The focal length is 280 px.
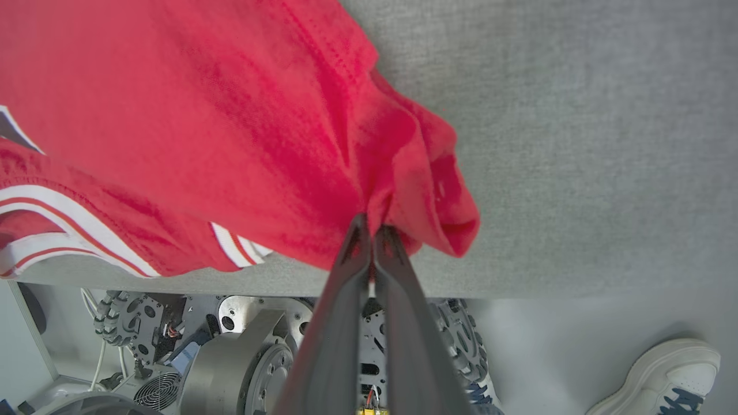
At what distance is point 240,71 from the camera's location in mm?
115

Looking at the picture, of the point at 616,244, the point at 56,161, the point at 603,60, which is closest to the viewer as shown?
the point at 603,60

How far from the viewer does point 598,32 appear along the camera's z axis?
0.10 meters

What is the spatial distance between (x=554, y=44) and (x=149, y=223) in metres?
0.22

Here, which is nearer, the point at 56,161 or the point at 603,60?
the point at 603,60

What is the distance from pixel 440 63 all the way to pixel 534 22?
37 millimetres

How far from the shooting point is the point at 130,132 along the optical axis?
0.441 feet

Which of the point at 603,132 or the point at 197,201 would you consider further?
the point at 197,201

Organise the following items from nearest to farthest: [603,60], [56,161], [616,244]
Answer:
[603,60], [616,244], [56,161]

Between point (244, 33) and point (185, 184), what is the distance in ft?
0.26

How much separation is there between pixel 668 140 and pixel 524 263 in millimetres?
77

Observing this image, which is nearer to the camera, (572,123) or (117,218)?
(572,123)

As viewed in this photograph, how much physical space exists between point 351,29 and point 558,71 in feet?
0.27

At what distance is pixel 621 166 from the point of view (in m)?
0.11

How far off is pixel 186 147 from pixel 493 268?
163 millimetres

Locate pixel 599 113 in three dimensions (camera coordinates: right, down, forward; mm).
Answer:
(92, -36, 108)

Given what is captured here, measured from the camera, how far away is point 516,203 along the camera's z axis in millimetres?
128

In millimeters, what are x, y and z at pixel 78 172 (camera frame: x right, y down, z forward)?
(-168, -18, 156)

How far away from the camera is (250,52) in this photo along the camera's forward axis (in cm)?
11.2

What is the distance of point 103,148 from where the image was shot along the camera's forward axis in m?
0.14

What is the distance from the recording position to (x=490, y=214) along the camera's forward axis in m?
0.13

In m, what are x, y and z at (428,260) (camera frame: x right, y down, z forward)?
(0.032, 0.029, 0.147)

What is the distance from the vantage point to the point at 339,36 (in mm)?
108
